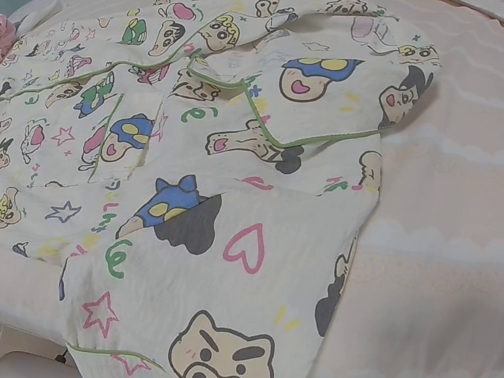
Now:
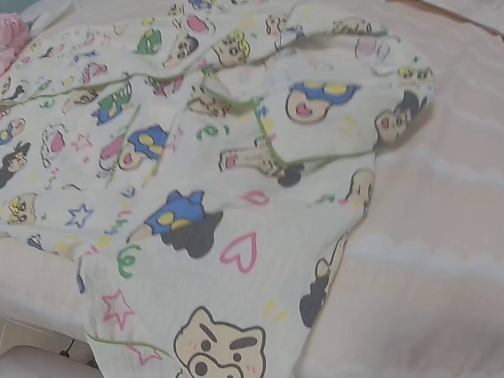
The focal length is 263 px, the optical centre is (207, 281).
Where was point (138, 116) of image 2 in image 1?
[120, 105]
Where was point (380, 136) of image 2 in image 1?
[385, 115]
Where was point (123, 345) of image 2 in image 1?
[107, 354]
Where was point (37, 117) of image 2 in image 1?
[21, 113]
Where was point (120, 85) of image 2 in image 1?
[103, 76]
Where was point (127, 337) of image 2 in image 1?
[111, 345]
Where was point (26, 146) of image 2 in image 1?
[9, 142]
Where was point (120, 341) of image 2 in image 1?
[103, 350]
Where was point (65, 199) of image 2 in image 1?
[48, 197]
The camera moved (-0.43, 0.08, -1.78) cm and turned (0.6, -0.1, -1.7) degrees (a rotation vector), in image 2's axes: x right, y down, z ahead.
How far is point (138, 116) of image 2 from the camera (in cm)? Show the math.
Match in image 1: (120, 105)
Lens distortion: too large to triangulate
Estimated depth ≈ 20.7 cm
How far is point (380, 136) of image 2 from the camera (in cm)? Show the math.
Match in image 1: (385, 115)
Lens distortion: too large to triangulate
Estimated depth ≈ 14.4 cm
